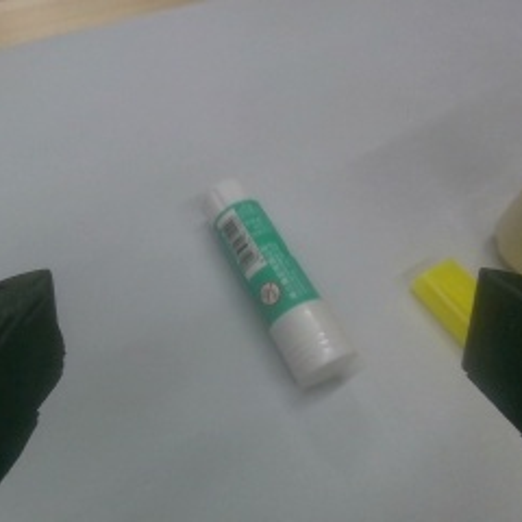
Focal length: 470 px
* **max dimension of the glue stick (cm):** 10
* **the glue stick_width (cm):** 2
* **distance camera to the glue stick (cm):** 18
